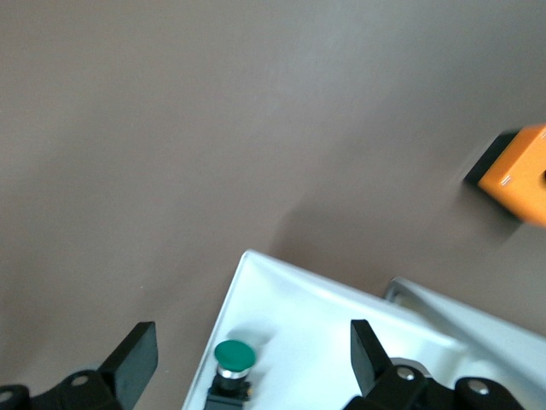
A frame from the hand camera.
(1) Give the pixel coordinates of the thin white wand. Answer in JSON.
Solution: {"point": null}
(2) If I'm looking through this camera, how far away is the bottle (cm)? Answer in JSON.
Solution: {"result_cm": null}
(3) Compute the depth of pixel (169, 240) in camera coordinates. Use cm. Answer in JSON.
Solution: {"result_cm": 38.6}
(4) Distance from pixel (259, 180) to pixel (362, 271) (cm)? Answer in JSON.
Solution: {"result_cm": 16.2}
